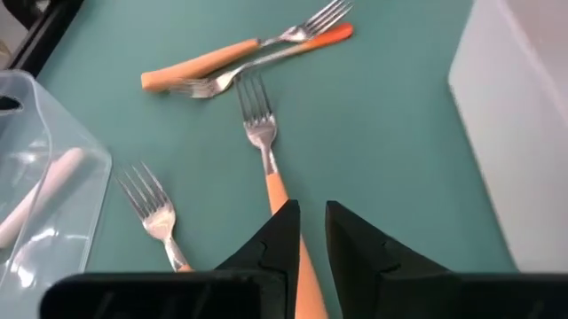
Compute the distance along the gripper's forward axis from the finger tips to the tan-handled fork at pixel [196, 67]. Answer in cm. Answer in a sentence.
Looking down the gripper's axis, the fingertips are behind the tan-handled fork at pixel [196, 67] by 17.2 centimetres.

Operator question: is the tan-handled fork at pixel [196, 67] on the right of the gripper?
no

